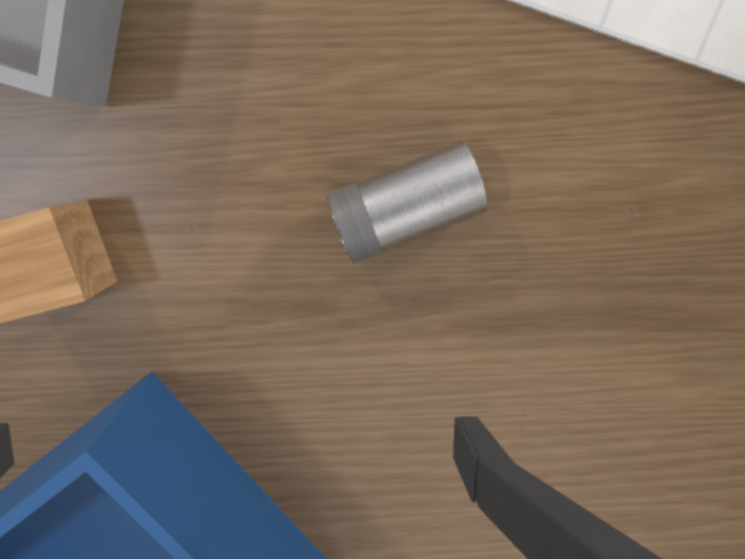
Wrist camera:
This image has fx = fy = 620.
Question: Please report the distance between the fingertips and the block. Report lengths in millimetres. Answer in JSON.
Answer: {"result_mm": 111}

Question: How far apart are the jaw tips and the battery? Report lengths in millimetres. Answer in JSON.
Answer: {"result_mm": 106}

Question: How far off are the gripper fingertips from point [341, 374]? Report lengths in millimetres. Answer in JSON.
Answer: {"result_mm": 116}

Question: Estimate the straight-line distance from the gripper tips to point [450, 415]. Report lengths in millimetres. Answer in JSON.
Answer: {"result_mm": 137}

